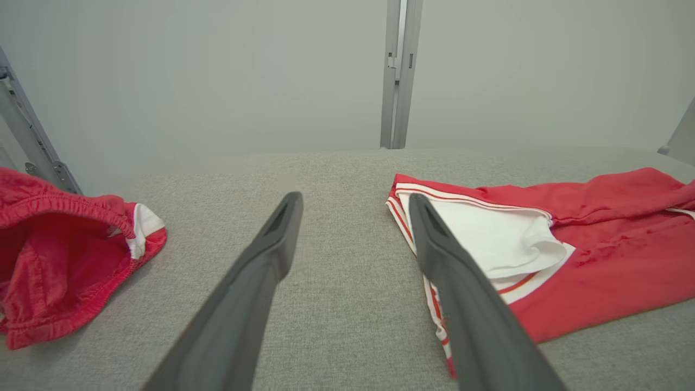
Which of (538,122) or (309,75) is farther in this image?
(538,122)

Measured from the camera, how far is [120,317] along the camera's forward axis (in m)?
0.21

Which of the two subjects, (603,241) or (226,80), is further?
(226,80)

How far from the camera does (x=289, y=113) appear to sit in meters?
0.76

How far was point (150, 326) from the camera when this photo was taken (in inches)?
8.17

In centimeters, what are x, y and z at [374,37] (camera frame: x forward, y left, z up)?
(66.6, -7.1, 37.9)

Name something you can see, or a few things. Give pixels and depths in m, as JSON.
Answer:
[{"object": "crumpled garment", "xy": [59, 254], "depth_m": 0.212}]

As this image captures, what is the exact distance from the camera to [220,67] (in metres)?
0.69

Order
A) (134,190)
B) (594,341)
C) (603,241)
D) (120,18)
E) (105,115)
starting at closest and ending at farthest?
(594,341) → (603,241) → (134,190) → (120,18) → (105,115)

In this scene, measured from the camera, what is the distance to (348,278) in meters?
0.24

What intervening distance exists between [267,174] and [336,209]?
14.2 centimetres

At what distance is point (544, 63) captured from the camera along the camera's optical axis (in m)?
0.70

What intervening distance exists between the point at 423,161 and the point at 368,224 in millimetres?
190

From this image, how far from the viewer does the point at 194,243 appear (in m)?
0.28

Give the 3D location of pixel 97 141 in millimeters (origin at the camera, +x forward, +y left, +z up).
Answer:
(772, 752, 137)

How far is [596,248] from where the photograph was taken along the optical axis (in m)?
0.24

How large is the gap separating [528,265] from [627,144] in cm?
102.4

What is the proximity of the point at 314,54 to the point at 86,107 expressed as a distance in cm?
66.7
